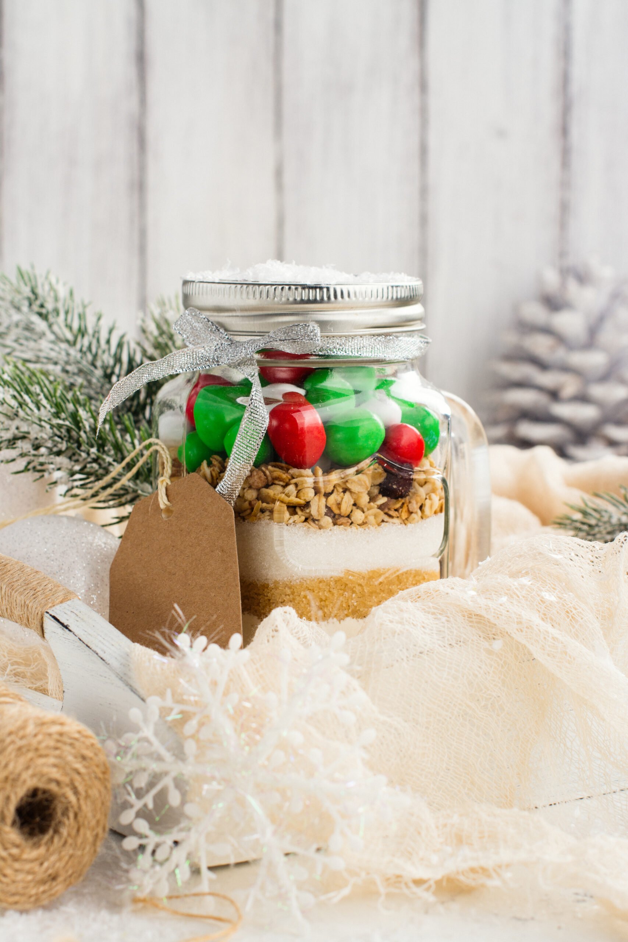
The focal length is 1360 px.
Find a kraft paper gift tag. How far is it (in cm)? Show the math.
Location: (177, 568)
Edge pixels: (160, 651), (198, 476)
Size in pixels = sqrt((198 - 160)**2 + (651 - 476)**2) = 179 px
Actual size ~ 5.1 cm
Distance from the camera = focal length * actual size / size in pixels = 1360 * 5.1 / 179 = 38.7 cm
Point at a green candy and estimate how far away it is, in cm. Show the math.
Location: (217, 413)
Edge pixels: (204, 443), (230, 386)
Size in pixels = sqrt((230 - 204)**2 + (443 - 386)**2) = 63 px
Actual size ~ 1.8 cm
Distance from the camera = focal length * actual size / size in pixels = 1360 * 1.8 / 63 = 38.9 cm
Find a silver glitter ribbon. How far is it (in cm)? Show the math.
Location: (245, 361)
Edge pixels: (101, 406), (426, 338)
Size in pixels = sqrt((426 - 101)**2 + (406 - 338)**2) = 332 px
Actual size ~ 9.7 cm
Distance from the camera = focal length * actual size / size in pixels = 1360 * 9.7 / 332 = 39.7 cm
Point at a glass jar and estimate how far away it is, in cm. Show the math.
Location: (336, 448)
Edge pixels: (248, 282), (404, 587)
Size in pixels = sqrt((404 - 248)**2 + (587 - 282)**2) = 343 px
Actual size ~ 9.9 cm
Distance from the camera = focal length * actual size / size in pixels = 1360 * 9.9 / 343 = 39.3 cm
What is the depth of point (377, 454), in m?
0.391
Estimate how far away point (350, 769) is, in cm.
31.7
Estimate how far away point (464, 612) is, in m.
0.362
